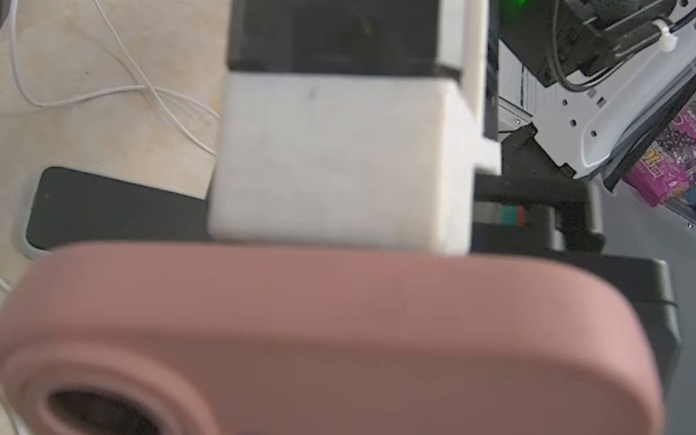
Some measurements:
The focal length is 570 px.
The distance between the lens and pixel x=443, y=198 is 0.068 metres.
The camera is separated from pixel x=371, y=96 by 0.069 metres.
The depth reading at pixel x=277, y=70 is 0.070 metres.
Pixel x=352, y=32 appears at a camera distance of 0.069 metres.
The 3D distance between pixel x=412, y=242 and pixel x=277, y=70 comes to 0.026 metres.
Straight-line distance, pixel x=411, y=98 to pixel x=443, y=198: 0.012 metres.
